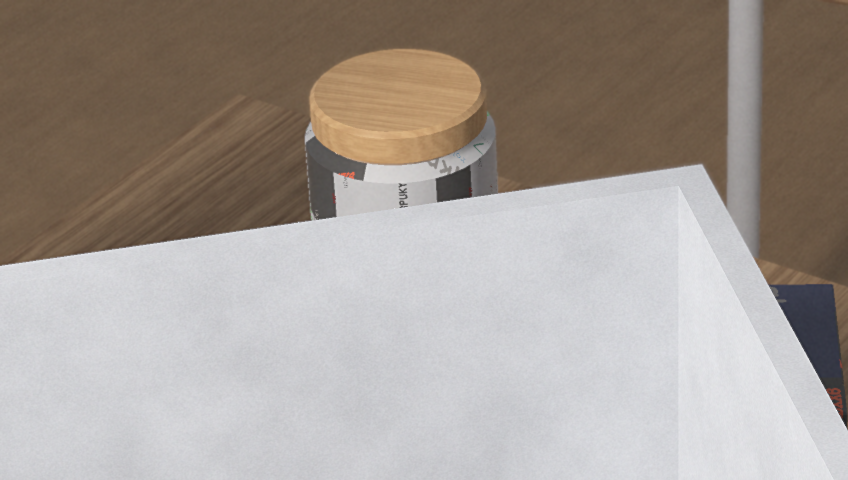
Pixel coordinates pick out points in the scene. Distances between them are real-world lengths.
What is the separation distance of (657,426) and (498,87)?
84.72 inches

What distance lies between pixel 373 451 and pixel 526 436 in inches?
2.02

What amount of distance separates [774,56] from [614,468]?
2202 mm

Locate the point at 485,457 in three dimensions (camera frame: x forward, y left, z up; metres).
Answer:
(0.961, -0.020, -0.072)

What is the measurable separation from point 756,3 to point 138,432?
4.933 ft

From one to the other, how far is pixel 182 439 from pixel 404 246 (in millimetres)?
97

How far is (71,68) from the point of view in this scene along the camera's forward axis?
3188 millimetres

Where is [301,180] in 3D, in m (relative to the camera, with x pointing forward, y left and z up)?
(1.356, 0.057, 0.028)

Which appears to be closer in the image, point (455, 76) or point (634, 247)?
point (634, 247)

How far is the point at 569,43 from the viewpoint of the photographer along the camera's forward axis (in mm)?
3182

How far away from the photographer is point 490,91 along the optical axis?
3.102m

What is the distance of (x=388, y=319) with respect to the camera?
92.4 centimetres

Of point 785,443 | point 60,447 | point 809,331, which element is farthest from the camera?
point 809,331

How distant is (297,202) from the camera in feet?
4.396

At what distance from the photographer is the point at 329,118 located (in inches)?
44.10

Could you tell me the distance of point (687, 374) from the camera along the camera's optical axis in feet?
3.101

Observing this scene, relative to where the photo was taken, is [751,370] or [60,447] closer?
[751,370]

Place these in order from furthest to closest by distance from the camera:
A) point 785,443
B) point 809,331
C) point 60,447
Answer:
point 809,331 > point 60,447 > point 785,443

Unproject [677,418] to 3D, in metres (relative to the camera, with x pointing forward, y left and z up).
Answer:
(0.968, -0.084, -0.059)

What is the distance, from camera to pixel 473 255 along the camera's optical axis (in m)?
0.918

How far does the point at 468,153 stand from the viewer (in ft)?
3.694

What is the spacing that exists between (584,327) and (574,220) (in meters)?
0.041
